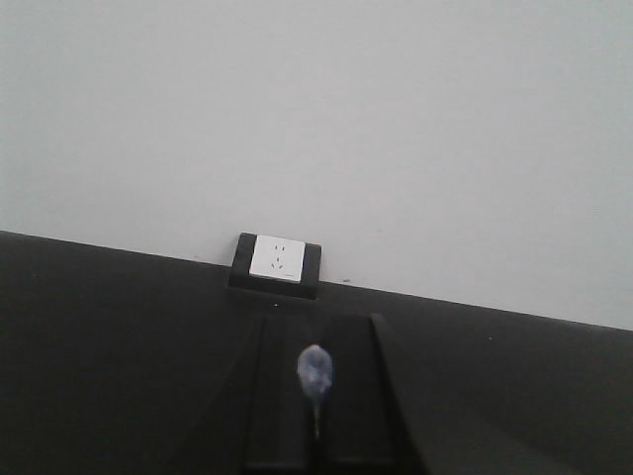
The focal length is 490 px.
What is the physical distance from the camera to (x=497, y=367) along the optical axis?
69.6cm

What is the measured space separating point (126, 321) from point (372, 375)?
62.0 centimetres

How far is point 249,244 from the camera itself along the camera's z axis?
0.844 meters

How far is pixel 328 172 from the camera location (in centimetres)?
84.0

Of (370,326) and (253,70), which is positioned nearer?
(370,326)

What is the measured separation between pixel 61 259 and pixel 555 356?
793 mm

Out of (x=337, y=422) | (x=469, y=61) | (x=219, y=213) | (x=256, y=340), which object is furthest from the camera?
(x=219, y=213)

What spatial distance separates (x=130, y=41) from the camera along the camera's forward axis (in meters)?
0.782

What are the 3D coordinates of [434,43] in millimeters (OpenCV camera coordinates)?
(187, -286, 787)

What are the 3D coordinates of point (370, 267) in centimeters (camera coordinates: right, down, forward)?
(9.6, 8.5, 88.9)

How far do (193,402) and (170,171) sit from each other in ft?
1.451

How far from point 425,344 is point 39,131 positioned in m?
0.713

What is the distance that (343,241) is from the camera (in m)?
0.875

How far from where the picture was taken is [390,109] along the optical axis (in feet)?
2.665

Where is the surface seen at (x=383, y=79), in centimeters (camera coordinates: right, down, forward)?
(10.7, -23.2, 80.1)

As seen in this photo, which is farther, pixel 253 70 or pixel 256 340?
pixel 253 70

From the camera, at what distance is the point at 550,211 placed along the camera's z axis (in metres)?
0.861

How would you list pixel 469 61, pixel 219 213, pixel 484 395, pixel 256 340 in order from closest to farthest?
pixel 256 340 → pixel 484 395 → pixel 469 61 → pixel 219 213

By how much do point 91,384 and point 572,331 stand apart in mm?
771

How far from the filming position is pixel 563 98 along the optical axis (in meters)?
0.810

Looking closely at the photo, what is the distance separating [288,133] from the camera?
822mm

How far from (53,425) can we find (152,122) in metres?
0.509

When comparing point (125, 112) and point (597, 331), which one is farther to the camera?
point (597, 331)
